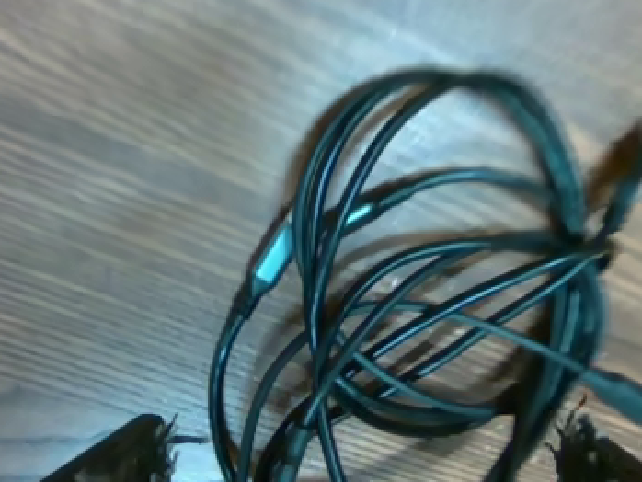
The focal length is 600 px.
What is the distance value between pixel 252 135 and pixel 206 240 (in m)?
0.040

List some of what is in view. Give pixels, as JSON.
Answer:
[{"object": "thin black cables", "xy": [429, 280]}]

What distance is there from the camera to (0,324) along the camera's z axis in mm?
210

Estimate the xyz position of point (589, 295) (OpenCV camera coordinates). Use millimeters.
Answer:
(101, 20, 215)

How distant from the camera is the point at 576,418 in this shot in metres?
0.238

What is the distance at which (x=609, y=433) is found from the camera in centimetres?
24.2

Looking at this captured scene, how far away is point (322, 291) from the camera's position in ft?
0.673

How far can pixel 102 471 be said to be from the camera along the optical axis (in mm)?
75

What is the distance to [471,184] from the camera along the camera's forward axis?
0.219m

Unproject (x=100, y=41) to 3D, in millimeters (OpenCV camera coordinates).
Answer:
(-70, -64, 199)

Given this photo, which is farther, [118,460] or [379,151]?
[379,151]

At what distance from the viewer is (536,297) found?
0.218 meters

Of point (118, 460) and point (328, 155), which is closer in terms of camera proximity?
point (118, 460)

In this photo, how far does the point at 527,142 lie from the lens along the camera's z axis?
21.8 cm

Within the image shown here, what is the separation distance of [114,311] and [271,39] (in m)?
0.107

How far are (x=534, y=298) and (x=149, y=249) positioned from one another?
14.0 centimetres

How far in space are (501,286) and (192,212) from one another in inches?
4.42
